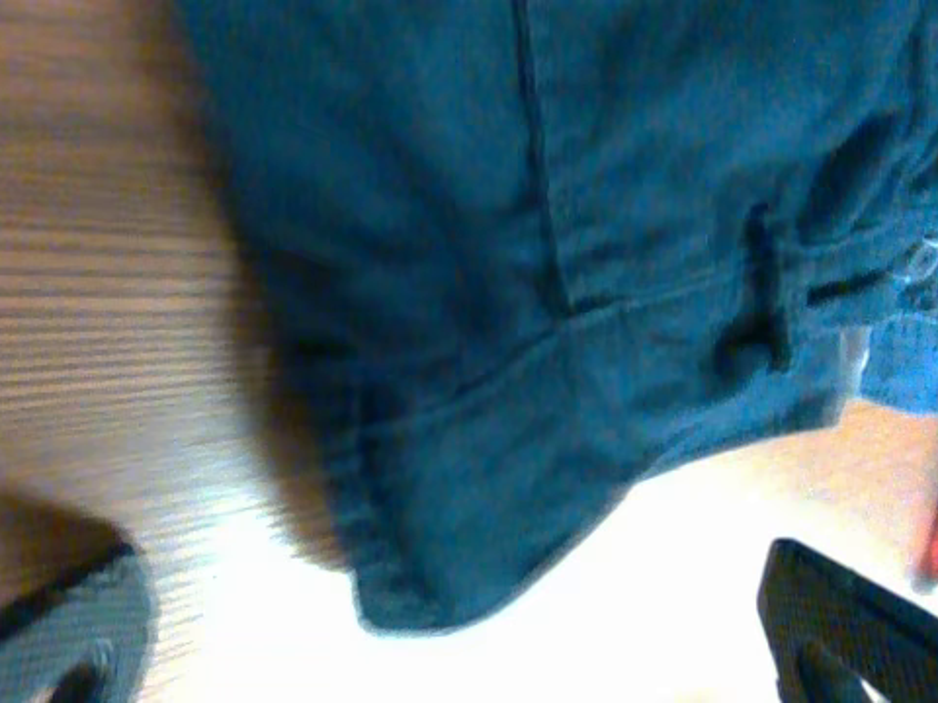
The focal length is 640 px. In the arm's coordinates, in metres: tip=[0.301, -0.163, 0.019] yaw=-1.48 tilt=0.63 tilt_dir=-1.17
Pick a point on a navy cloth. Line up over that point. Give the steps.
Navy cloth: at (600, 207)
Where the gripper would land: (358, 493)
Gap right in the image: about 0.056 m
Gap up in the image: about 0.051 m
Image right, in the arm's axes = (cos(yaw), sin(yaw)) = (cos(-1.48), sin(-1.48)) = (0.091, -0.996)
Image up, in the arm's axes = (-sin(yaw), cos(yaw)) = (0.996, 0.091)
Move = gap right * image right + gap up * image up = 0.056 * (0.091, -0.996) + 0.051 * (0.996, 0.091) = (0.056, -0.051) m
Goal = tip + move = (0.301, -0.163) + (0.056, -0.051) = (0.357, -0.214) m
Length of the move = sqrt(0.056^2 + (-0.051)^2) = 0.076 m
Already lined up (within 0.02 m)? 0.076 >= 0.02, so no
